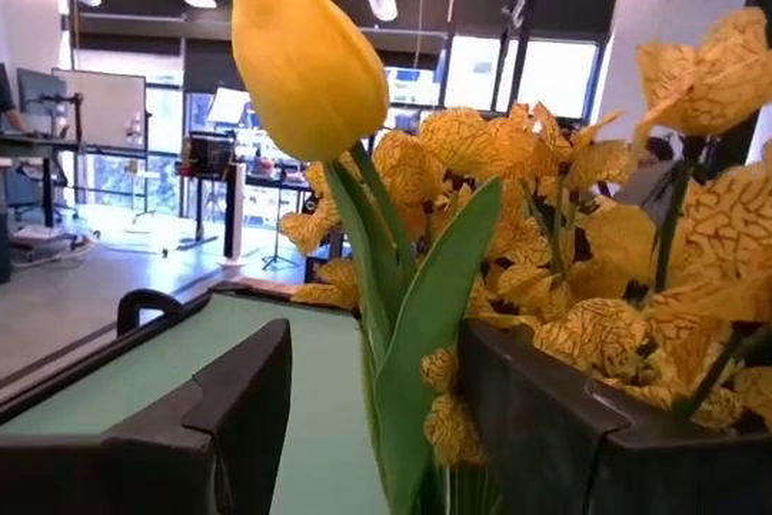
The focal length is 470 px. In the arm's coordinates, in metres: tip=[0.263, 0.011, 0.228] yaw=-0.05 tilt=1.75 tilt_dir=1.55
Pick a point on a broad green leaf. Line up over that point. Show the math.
Broad green leaf: at (435, 301)
Spot straight below the gripper: (376, 342)
Offset right in the image ≈ 0.013 m
Offset up in the image ≈ 0.001 m
Image right, in the arm's axes = (cos(yaw), sin(yaw)) = (cos(-0.05), sin(-0.05)) = (0.999, -0.050)
Image up, in the arm's axes = (-sin(yaw), cos(yaw)) = (0.050, 0.999)
Move = offset right × image right + offset up × image up = 0.013 × (0.999, -0.050) + 0.001 × (0.050, 0.999) = (0.013, 0.000) m
Target = tip + move = (0.263, 0.011) + (0.013, 0.000) = (0.276, 0.011) m
Length of the move = √(0.013² + 0.000²) = 0.013 m
Lined up to begin with (within 0.02 m)? 0.013 < 0.02, so yes
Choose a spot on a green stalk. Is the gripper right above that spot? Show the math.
Green stalk: at (406, 269)
Spot straight below the gripper: (376, 342)
Offset right in the image ≈ 0.006 m
Offset up in the image ≈ 0.007 m
Image right, in the arm's axes = (cos(yaw), sin(yaw)) = (cos(-0.05), sin(-0.05)) = (0.999, -0.050)
Image up, in the arm's axes = (-sin(yaw), cos(yaw)) = (0.050, 0.999)
Move = offset right × image right + offset up × image up = 0.006 × (0.999, -0.050) + 0.007 × (0.050, 0.999) = (0.006, 0.007) m
Target = tip + move = (0.263, 0.011) + (0.006, 0.007) = (0.269, 0.018) m
Length of the move = √(0.006² + 0.007²) = 0.009 m
Lined up (within 0.02 m)? 0.009 < 0.02, so yes
